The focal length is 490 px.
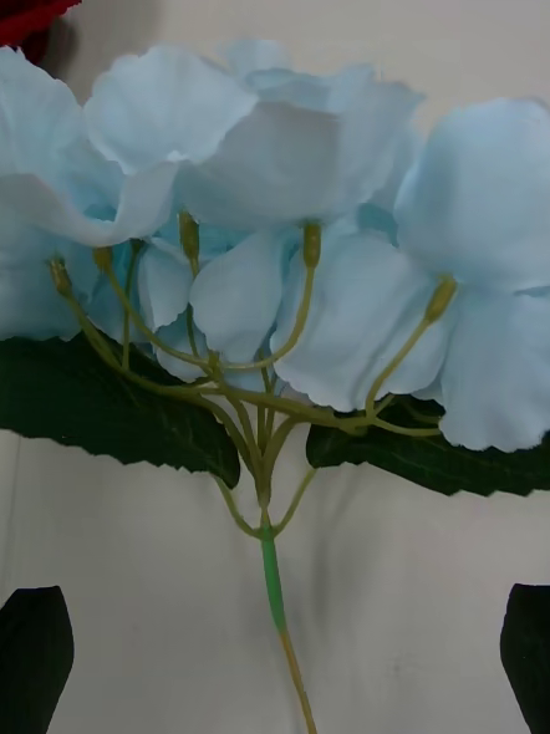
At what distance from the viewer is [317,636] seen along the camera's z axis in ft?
0.546

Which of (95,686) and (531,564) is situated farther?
(95,686)

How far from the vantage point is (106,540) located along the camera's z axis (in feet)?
0.570

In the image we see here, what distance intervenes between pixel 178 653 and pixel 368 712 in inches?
2.69

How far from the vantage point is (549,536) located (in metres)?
0.156

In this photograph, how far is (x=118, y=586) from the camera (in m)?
0.174

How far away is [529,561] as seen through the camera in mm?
157

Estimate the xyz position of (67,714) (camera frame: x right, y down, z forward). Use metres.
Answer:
(-0.076, 0.128, 0.180)

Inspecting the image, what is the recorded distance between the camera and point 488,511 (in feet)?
0.516

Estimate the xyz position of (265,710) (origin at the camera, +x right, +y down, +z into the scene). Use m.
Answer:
(-0.003, 0.120, 0.170)

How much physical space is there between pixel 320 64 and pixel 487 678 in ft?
0.683

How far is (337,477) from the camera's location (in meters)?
0.162

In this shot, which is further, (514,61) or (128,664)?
(128,664)

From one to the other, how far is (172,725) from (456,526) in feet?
0.405

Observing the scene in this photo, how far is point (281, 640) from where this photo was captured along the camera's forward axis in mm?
167

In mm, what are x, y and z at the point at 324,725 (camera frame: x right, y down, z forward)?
(17, 124, 168)

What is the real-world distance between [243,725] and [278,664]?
26 mm

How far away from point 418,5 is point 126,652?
9.42 inches

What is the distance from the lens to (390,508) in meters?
0.161

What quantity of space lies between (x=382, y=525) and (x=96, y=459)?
3.97 inches
